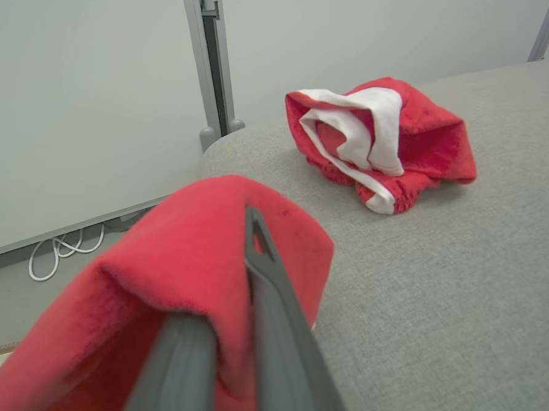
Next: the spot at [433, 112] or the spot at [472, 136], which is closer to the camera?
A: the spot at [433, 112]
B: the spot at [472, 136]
A
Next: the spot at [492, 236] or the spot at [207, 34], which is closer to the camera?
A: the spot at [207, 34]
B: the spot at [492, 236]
B
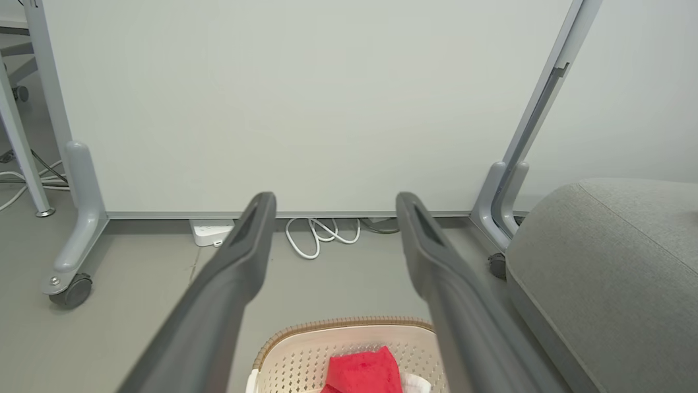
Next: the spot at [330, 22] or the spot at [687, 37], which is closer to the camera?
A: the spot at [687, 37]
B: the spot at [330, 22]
B
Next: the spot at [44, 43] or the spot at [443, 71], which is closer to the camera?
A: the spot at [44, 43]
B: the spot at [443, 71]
A
